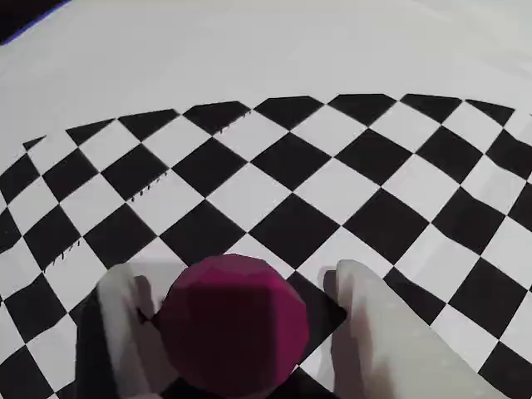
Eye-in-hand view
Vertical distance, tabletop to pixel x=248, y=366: 2.2 cm
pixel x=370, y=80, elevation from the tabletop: 0.0 cm
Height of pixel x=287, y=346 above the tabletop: 2.3 cm
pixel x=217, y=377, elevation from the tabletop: 2.1 cm
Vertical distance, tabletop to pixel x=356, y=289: 1.8 cm
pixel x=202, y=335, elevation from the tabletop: 2.6 cm
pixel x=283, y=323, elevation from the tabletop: 2.5 cm
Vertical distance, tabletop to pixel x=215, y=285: 3.2 cm
